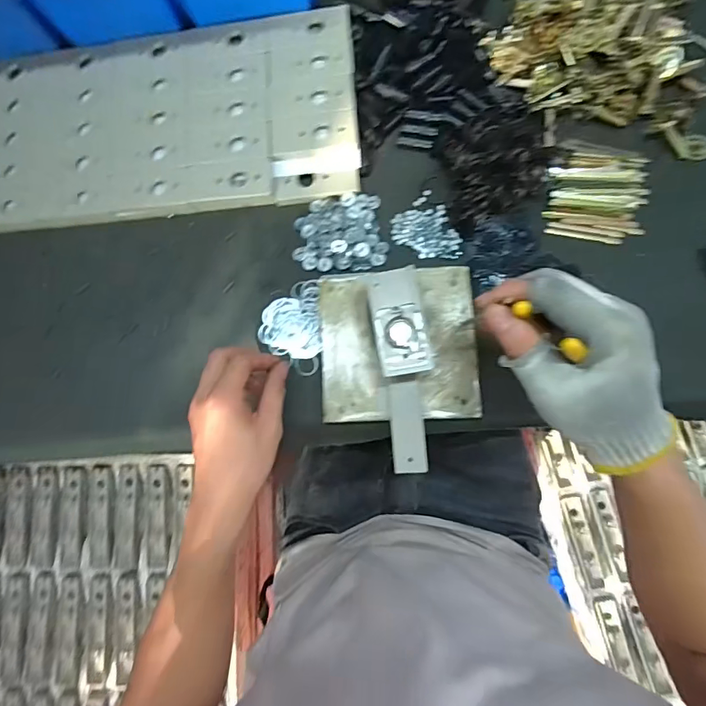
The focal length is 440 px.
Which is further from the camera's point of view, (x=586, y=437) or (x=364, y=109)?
(x=364, y=109)

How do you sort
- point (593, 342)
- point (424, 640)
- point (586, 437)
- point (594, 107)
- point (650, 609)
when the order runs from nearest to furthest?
point (593, 342) < point (586, 437) < point (424, 640) < point (650, 609) < point (594, 107)

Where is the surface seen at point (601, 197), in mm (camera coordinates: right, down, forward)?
(247, -158, 452)

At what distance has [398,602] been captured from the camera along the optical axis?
39.2 centimetres

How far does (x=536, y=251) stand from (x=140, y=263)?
43.1 cm

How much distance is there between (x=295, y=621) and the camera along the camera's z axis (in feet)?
1.566

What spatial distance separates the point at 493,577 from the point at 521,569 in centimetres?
6.2

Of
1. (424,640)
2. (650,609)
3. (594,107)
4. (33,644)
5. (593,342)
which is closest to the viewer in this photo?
(593,342)

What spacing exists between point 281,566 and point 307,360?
28.0 cm

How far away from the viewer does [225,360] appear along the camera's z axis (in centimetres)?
39.7

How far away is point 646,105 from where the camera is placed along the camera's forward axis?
454 millimetres

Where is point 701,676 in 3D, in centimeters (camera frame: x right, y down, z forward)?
(26.9, 25.1, 38.1)

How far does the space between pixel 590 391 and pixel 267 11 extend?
0.513 metres

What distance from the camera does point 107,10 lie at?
439mm

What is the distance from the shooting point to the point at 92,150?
0.477 meters

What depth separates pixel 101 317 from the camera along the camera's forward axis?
48.9 centimetres

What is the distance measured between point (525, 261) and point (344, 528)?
366 mm

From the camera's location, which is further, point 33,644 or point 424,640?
point 33,644

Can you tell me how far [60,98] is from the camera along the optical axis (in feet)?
1.570

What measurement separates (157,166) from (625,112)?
499 millimetres

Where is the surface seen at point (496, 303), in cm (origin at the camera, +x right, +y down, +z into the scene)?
(9.3, -3.4, 29.6)

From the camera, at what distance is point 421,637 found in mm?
347
